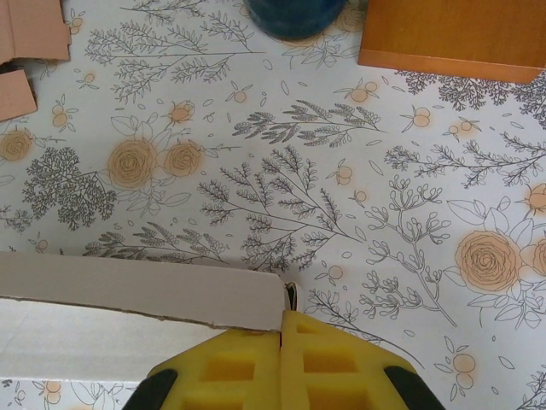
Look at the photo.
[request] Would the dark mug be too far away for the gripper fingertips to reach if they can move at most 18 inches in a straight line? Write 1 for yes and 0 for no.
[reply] 0
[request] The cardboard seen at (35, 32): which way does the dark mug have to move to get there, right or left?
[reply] left
